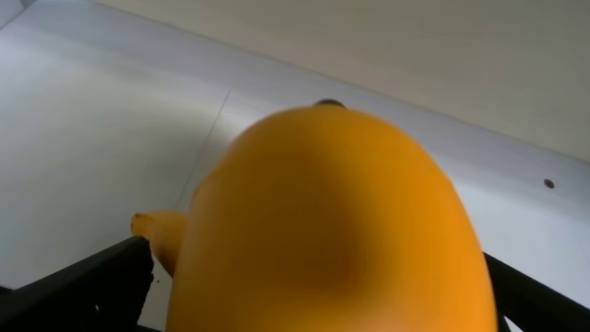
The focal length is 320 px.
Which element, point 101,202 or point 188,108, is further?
point 188,108

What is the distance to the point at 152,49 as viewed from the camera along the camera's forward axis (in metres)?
0.23

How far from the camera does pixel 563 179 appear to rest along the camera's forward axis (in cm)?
24.9

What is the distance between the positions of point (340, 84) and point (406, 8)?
71 mm

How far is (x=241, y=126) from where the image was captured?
0.21m

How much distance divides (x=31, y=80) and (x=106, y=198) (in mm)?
102

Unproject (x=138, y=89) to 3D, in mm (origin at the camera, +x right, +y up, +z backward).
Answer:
(-105, 51, -210)

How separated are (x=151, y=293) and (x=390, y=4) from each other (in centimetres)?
21.4

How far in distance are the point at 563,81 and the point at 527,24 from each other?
0.06 m

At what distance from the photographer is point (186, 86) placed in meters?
0.22

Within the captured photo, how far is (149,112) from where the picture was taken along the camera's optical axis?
0.662ft

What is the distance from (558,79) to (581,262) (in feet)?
0.40

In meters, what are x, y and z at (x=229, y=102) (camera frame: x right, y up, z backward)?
(-0.045, 0.043, -0.219)

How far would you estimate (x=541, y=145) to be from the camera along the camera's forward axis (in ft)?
0.86

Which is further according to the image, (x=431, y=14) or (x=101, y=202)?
(x=431, y=14)

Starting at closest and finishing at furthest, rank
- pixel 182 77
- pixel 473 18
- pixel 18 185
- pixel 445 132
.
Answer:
pixel 18 185 < pixel 473 18 < pixel 182 77 < pixel 445 132

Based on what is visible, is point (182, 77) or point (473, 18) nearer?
point (473, 18)

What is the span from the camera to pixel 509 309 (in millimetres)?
75

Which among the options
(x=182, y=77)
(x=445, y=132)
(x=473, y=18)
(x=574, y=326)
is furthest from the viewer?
(x=445, y=132)

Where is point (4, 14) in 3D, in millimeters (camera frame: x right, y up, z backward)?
(-200, 104, -213)

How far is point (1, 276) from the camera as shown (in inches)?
5.51

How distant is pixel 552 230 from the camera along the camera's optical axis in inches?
8.67

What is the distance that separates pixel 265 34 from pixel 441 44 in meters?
0.12
